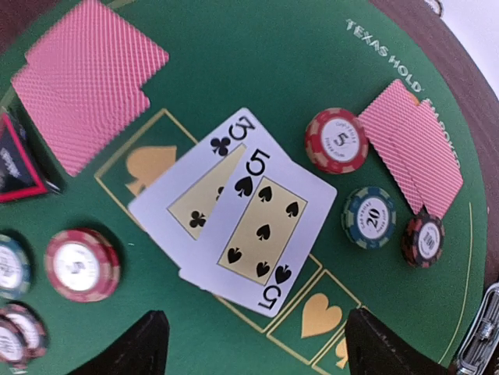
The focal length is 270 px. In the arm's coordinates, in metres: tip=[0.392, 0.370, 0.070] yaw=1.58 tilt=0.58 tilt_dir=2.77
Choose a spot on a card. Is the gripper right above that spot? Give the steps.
Card: pixel (257, 238)
Where the gripper would land: (236, 293)
Error right in the image ≈ 0.012 m
Error up in the image ≈ 0.031 m
Image right, in the arm's axes = (cos(yaw), sin(yaw)) = (cos(1.58), sin(1.58)) = (-0.009, 1.000)
Image up, in the arm's axes = (-sin(yaw), cos(yaw)) = (-1.000, -0.009)
Move = error right · image right + error up · image up = 0.012 · (-0.009, 1.000) + 0.031 · (-1.000, -0.009) = (-0.031, 0.012) m
New position = tip + move = (0.392, 0.370) + (-0.031, 0.012) = (0.361, 0.382) m
Length of the move = √((-0.031)² + 0.012²) = 0.033 m
Lined up (within 0.02 m)? 0.033 ≥ 0.02, so no
